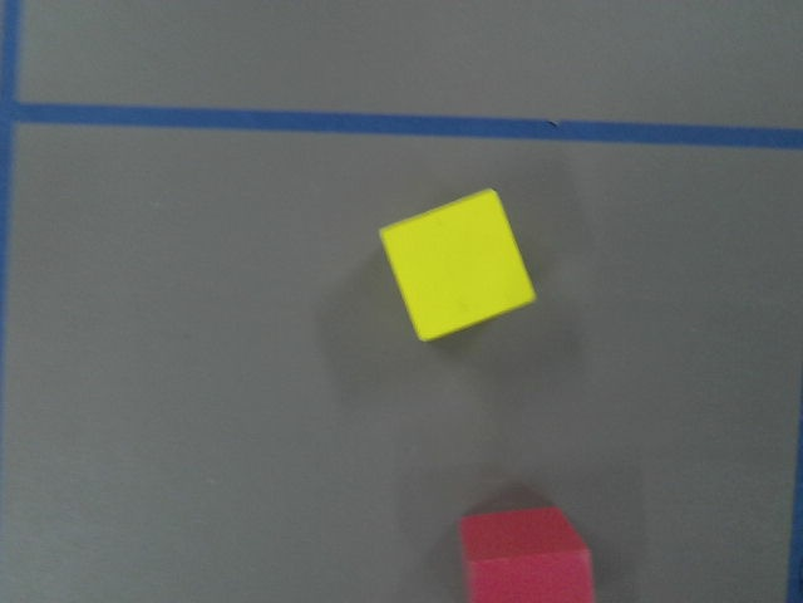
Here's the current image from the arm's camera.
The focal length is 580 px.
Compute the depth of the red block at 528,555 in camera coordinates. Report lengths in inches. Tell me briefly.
In this image, the depth of the red block at 528,555 is roughly 9.4 inches.
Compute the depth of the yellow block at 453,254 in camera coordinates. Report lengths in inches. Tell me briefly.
In this image, the depth of the yellow block at 453,254 is roughly 9.3 inches.
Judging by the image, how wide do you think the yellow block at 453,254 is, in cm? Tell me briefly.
Width-wise, the yellow block at 453,254 comes in at 5.0 centimeters.
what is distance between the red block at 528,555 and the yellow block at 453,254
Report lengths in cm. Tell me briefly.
The red block at 528,555 and the yellow block at 453,254 are 12.7 centimeters apart.
